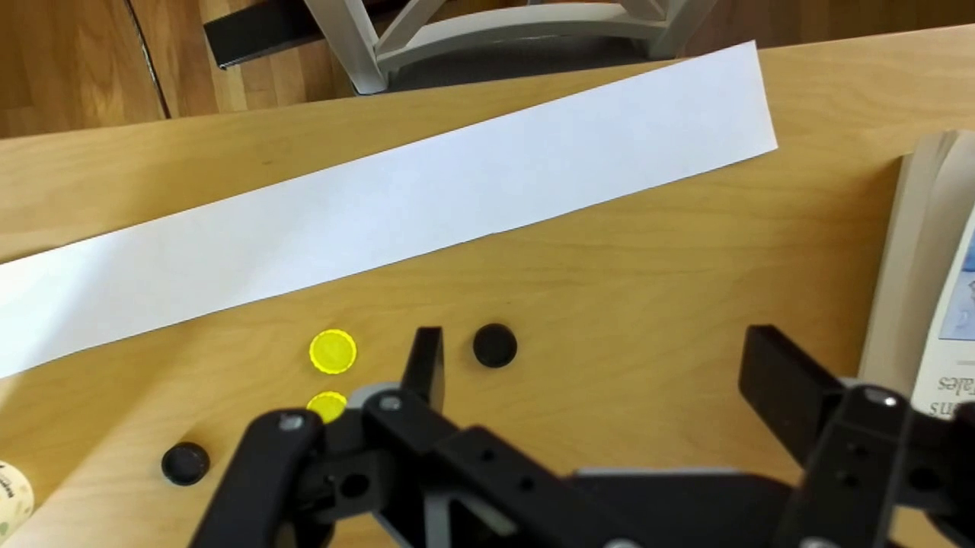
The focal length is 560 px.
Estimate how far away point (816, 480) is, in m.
0.085
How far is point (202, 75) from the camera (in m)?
1.100
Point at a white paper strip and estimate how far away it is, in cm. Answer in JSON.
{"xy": [675, 122], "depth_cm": 38.1}
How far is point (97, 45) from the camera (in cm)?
108.7
